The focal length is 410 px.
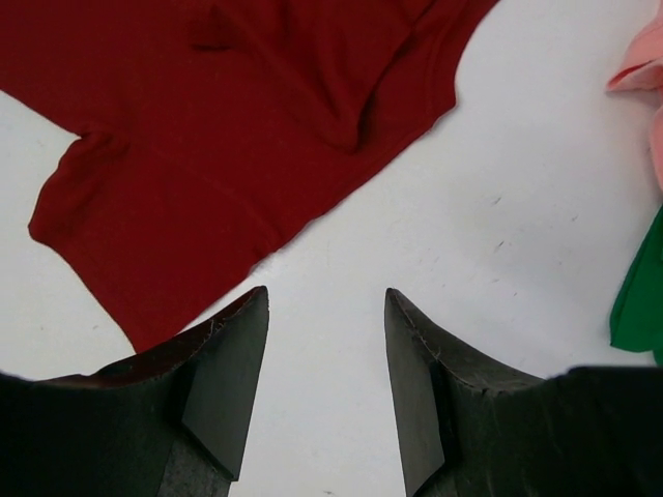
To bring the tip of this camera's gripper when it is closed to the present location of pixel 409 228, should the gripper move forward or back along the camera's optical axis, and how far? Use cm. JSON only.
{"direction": "forward", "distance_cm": 19.0}

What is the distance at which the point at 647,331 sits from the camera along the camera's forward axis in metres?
0.318

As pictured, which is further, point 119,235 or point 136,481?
point 119,235

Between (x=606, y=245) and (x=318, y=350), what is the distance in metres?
0.254

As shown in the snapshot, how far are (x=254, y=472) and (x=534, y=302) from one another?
30.4cm

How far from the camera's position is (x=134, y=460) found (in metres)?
0.059

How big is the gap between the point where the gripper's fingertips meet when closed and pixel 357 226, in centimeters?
19.9

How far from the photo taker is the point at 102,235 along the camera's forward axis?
370mm

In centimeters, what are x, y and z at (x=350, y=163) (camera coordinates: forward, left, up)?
(33.1, -0.9, 6.8)

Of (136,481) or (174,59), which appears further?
(174,59)

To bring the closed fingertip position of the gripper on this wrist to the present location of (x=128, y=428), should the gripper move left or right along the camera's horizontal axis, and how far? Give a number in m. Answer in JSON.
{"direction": "left", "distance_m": 0.023}

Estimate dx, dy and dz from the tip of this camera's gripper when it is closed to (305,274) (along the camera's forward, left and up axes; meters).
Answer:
(0.207, 0.025, -0.006)

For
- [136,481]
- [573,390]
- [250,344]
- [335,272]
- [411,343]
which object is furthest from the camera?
[335,272]

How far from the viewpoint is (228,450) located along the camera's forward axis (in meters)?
0.099

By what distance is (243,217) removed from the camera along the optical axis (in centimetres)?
34.9

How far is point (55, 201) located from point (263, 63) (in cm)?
22.3

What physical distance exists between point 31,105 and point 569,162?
18.20 inches

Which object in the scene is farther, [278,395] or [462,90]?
[278,395]

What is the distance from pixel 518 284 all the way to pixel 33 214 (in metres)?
0.425

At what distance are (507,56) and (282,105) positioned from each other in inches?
7.04

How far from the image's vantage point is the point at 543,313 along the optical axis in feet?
1.104

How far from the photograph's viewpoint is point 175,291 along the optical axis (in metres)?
0.370

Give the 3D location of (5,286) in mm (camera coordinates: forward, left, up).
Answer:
(394, 327, -39)

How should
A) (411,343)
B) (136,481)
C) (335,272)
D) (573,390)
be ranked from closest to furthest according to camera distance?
1. (573,390)
2. (136,481)
3. (411,343)
4. (335,272)

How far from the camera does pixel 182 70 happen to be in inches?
13.17

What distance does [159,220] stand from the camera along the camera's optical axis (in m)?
0.360

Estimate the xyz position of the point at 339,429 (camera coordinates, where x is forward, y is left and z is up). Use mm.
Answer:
(374, 1, -168)
